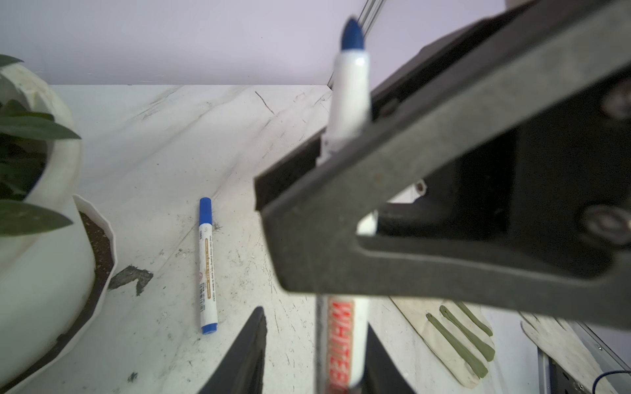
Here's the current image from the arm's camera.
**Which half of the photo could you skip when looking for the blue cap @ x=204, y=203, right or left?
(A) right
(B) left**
(A)

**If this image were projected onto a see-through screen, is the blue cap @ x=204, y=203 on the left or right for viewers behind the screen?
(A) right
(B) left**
(A)

